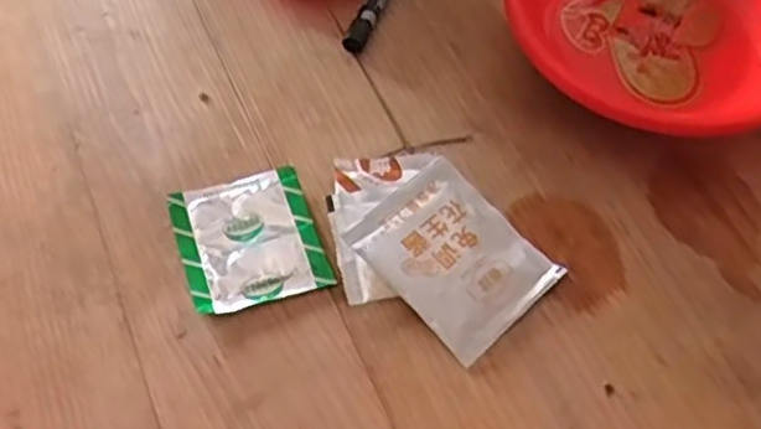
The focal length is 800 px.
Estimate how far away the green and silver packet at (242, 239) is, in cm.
43.7
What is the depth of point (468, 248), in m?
0.422
